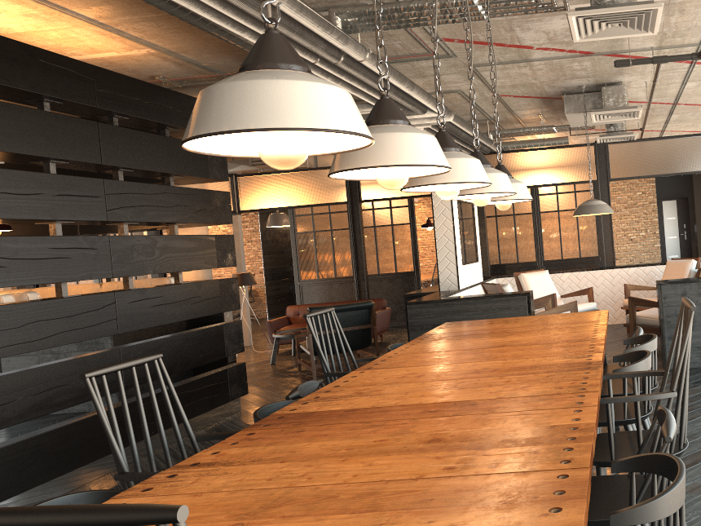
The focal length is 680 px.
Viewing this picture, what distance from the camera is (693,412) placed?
4323mm

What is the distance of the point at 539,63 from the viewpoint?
6.64 meters

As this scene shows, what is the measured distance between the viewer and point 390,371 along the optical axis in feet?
10.3

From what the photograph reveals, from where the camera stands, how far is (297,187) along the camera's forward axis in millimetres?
11624

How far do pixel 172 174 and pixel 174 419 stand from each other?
3716 mm

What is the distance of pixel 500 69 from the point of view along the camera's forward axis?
6894mm

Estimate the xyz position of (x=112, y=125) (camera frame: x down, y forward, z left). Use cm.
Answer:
(-96, 553, 156)

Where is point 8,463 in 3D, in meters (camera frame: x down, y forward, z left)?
(1.10, 4.61, 1.77)

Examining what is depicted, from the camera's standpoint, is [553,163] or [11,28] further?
[553,163]

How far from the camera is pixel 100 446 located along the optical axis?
5.21m

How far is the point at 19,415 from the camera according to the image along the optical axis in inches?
185

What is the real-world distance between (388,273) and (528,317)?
773 cm

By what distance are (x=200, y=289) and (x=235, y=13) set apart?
8.78ft

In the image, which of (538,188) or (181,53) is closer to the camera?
(181,53)

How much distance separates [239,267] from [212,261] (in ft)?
18.1

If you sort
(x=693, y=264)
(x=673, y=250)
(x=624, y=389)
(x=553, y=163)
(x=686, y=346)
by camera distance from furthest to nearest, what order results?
(x=673, y=250) > (x=553, y=163) > (x=693, y=264) > (x=624, y=389) > (x=686, y=346)

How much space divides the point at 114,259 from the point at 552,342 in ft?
10.8

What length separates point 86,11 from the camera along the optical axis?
17.7 feet

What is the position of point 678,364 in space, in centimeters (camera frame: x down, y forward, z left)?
(38, 229, -117)

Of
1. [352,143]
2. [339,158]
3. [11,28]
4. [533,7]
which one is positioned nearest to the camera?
[352,143]

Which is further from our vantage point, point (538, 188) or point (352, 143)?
point (538, 188)

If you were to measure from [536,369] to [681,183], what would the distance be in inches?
605

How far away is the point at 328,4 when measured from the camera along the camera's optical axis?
16.8ft
